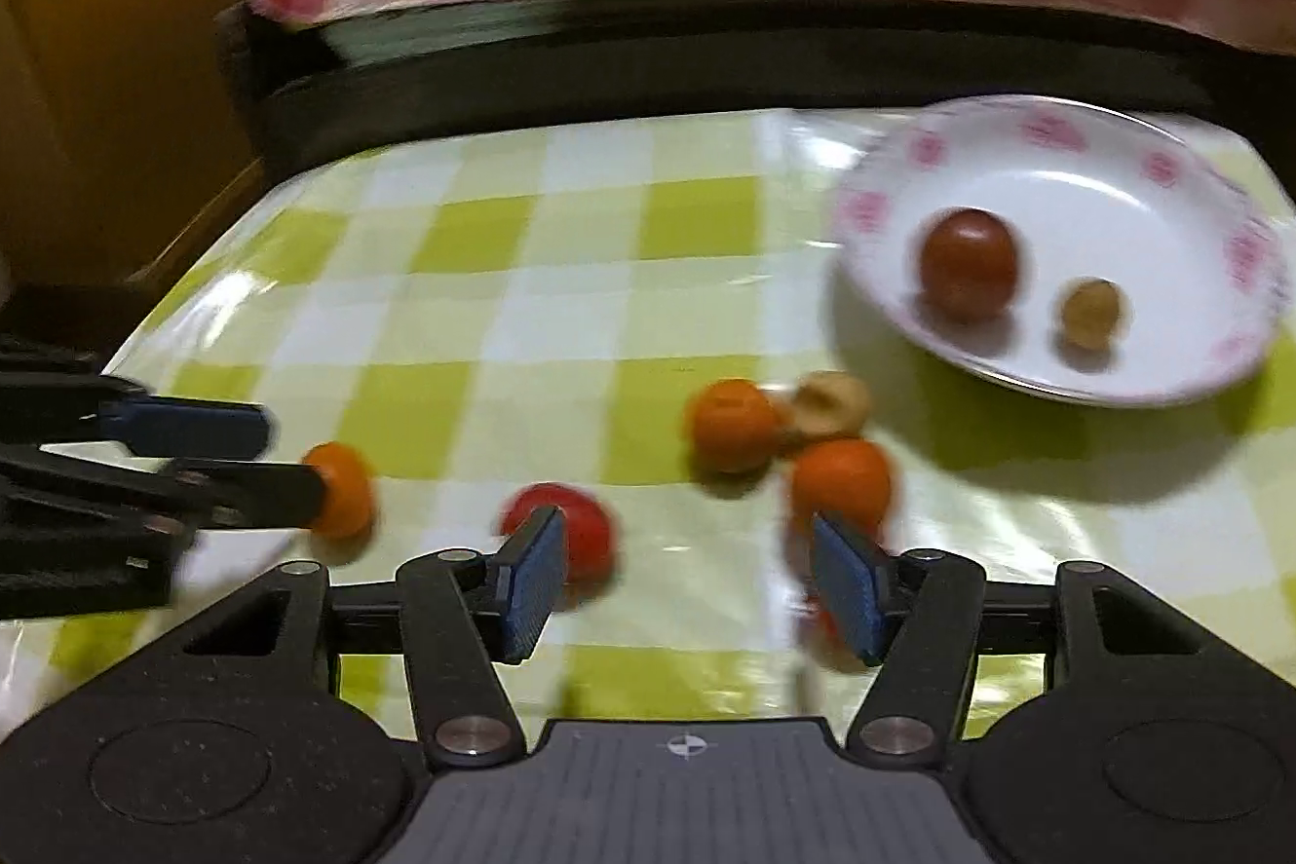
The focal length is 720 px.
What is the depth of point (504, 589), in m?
0.094
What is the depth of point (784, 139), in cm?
35.1
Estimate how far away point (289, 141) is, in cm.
42.5
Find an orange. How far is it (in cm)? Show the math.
Location: (733, 424)
Edges: (686, 426), (784, 426)
Size in pixels = 784 - 686 = 98 px
Actual size ≈ 3.1 cm
Distance = focal length · actual size / size in pixels = 720 · 3.1 / 98 = 22.8 cm
